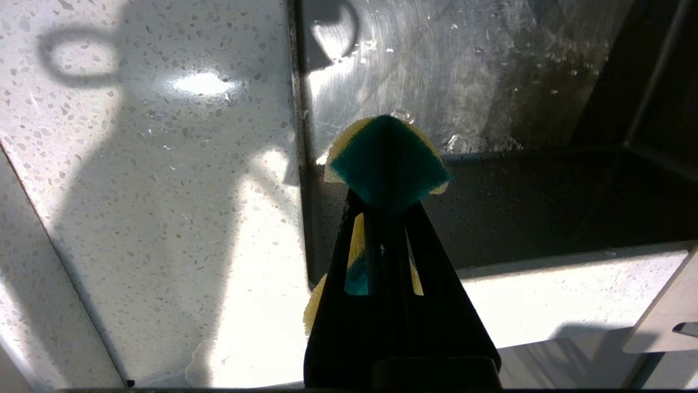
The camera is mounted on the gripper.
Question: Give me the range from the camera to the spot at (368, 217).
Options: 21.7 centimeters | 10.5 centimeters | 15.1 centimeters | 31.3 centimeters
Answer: 10.5 centimeters

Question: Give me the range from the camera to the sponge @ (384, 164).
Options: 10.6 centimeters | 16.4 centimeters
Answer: 10.6 centimeters

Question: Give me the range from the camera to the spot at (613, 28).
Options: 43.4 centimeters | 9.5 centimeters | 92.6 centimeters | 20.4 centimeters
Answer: 43.4 centimeters

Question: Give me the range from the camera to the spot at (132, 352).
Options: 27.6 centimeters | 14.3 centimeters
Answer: 27.6 centimeters

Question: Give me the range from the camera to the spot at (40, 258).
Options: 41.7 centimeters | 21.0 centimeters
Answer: 21.0 centimeters

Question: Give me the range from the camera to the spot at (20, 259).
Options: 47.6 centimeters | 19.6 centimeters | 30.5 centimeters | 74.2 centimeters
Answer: 19.6 centimeters

